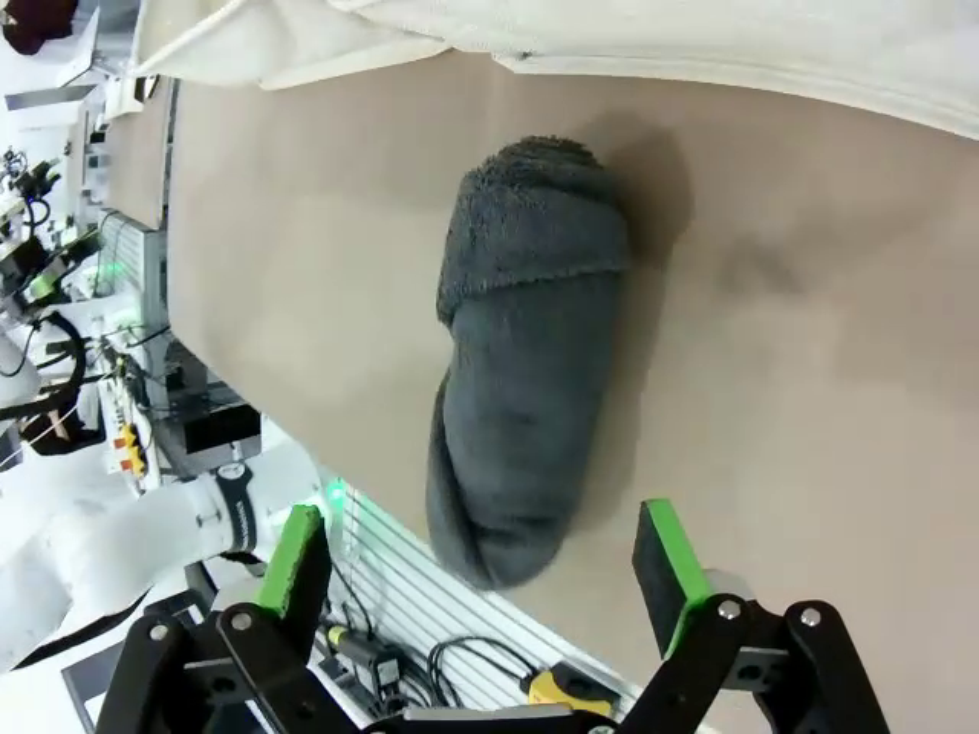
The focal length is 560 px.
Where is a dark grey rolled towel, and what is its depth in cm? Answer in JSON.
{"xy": [523, 360], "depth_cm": 21.4}
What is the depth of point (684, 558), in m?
0.109
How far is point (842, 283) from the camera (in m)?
0.187
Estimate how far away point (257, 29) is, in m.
0.248
